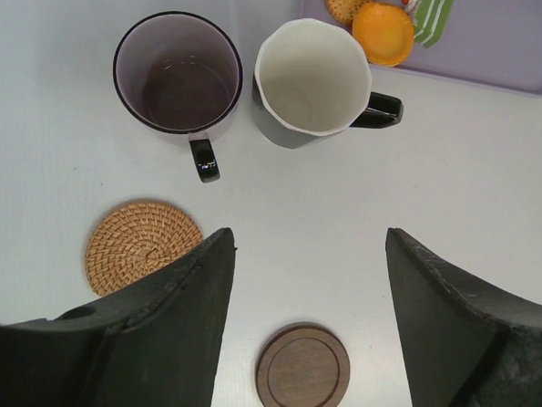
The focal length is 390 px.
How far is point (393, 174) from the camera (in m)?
0.401
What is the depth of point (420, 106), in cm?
41.2
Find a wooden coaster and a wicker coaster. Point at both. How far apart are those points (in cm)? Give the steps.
Wooden coaster: pixel (302, 370), depth ≈ 36.6 cm
Wicker coaster: pixel (147, 234), depth ≈ 34.3 cm
Offset in the image plane ≈ 18.8 cm
Depth offset = 36.6 - 34.3 = 2.3 cm
Total distance = sqrt(offset in the image plane^2 + depth offset^2) = sqrt(18.8^2 + 2.3^2) = 18.9 cm
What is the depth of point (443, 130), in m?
0.416
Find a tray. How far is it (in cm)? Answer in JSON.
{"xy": [498, 50], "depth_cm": 43.4}
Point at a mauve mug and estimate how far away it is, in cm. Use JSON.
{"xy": [177, 57], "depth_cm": 33.8}
